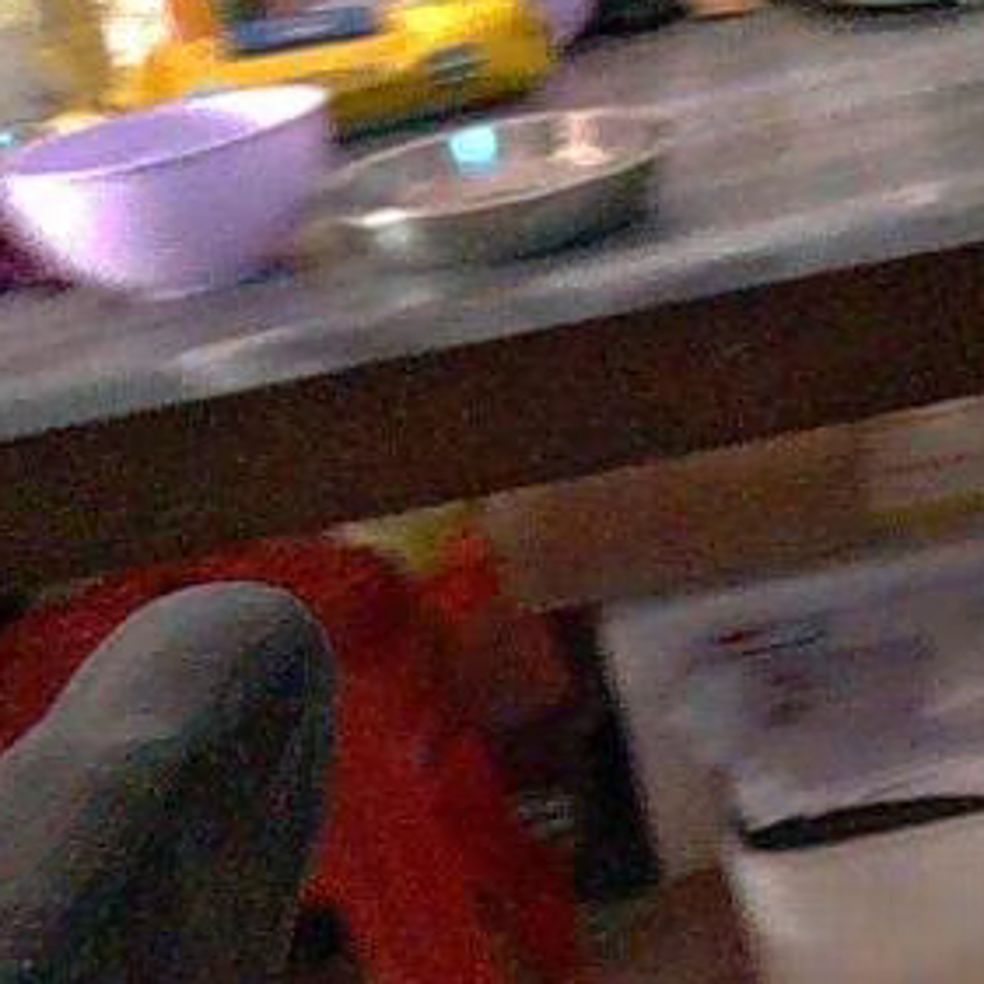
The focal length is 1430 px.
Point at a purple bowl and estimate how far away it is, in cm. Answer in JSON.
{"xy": [169, 201], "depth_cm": 54.5}
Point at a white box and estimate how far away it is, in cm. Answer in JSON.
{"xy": [838, 919], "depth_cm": 103.4}
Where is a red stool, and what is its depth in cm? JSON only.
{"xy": [449, 894], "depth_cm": 84.0}
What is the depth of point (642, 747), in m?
1.168
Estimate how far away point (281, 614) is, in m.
0.095
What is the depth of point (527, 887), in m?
1.101
